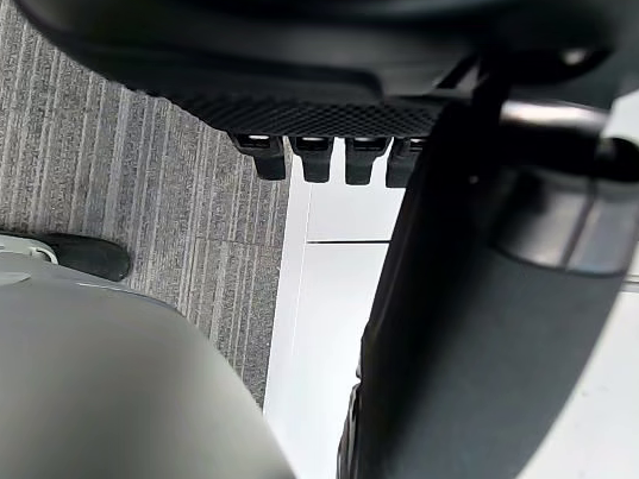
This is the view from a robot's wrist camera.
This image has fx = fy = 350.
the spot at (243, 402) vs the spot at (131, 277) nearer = The spot at (243, 402).
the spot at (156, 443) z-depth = 88 millimetres.
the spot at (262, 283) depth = 634 millimetres.
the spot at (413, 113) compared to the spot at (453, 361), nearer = The spot at (453, 361).
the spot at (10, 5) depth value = 475 millimetres.
